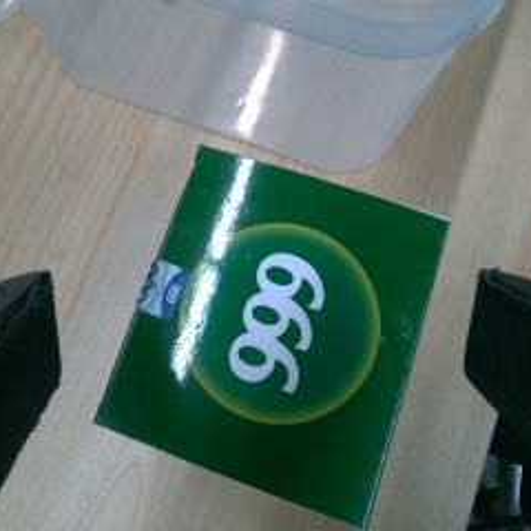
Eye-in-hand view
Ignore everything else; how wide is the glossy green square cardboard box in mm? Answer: 74 millimetres
